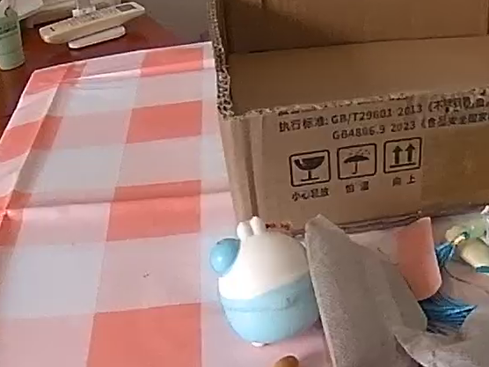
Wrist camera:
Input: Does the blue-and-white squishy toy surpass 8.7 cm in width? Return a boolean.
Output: false
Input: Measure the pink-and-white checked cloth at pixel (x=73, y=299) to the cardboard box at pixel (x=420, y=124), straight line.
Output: 19.9 cm
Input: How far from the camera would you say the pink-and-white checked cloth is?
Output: 32.5 cm
